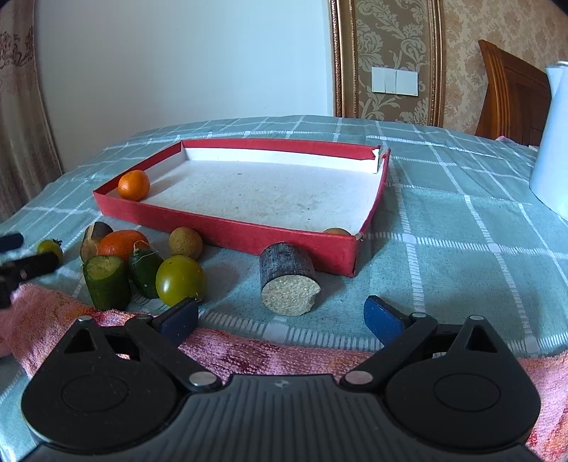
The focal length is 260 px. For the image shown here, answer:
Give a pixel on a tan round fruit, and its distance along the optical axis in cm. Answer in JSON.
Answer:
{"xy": [185, 243], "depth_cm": 19.0}

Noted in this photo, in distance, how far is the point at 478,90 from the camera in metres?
0.726

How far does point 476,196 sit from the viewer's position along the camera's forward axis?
0.258 metres

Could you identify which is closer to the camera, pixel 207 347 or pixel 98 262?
pixel 207 347

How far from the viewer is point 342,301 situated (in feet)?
0.533

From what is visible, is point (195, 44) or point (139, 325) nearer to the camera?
point (139, 325)

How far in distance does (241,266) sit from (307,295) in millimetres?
67

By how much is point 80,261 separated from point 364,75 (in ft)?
2.842

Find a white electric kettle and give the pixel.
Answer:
(552, 142)

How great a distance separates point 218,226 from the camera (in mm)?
193

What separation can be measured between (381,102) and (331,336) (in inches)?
33.28

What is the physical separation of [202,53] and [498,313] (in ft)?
3.268

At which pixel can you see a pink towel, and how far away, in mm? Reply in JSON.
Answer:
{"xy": [249, 352], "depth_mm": 121}

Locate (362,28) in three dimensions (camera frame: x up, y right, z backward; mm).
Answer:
(646, 252, -610)

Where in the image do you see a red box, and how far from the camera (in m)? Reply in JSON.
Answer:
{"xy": [284, 242], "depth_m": 0.177}

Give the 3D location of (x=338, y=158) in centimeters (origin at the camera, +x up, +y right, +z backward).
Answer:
(9.7, 7.0, -31.5)

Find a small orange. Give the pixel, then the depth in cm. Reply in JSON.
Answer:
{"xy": [134, 185], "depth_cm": 28.2}

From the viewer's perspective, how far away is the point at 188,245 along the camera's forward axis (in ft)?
0.626

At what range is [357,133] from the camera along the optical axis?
18.42 inches

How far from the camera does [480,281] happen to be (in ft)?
0.520

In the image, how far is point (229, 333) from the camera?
0.147 meters

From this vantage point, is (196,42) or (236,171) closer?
(236,171)

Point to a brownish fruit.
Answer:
(336,231)
